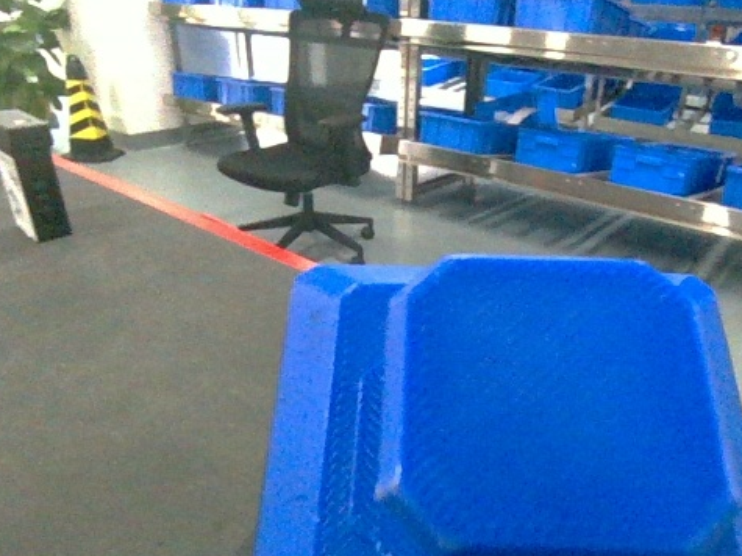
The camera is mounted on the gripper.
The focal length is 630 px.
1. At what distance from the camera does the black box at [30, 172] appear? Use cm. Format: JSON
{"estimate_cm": 72.6}
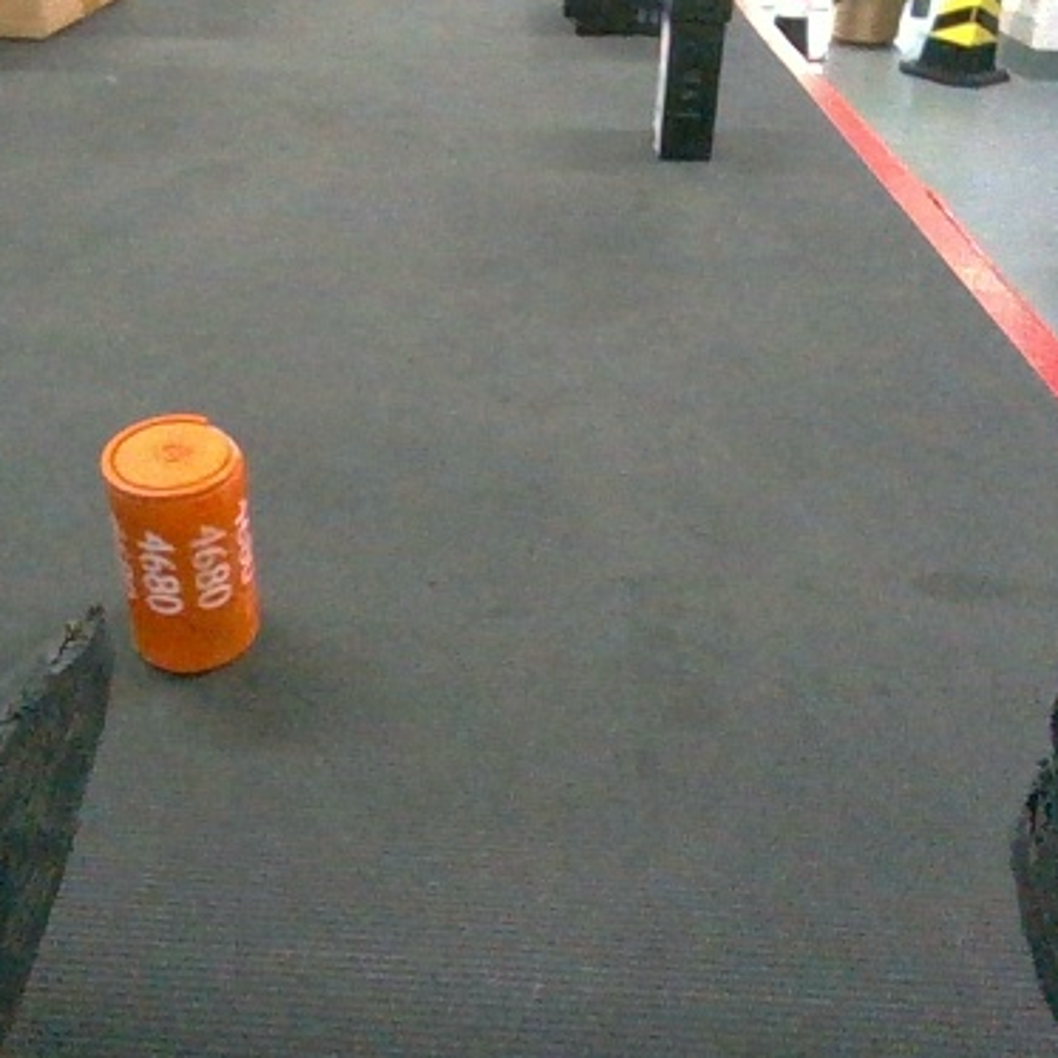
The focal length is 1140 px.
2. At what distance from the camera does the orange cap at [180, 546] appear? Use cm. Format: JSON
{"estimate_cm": 36.7}
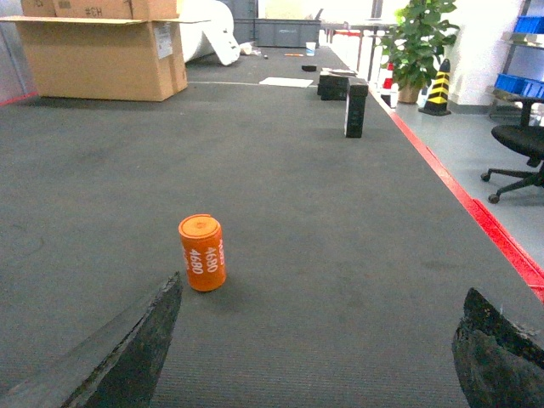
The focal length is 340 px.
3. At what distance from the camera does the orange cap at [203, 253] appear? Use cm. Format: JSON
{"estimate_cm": 36.7}
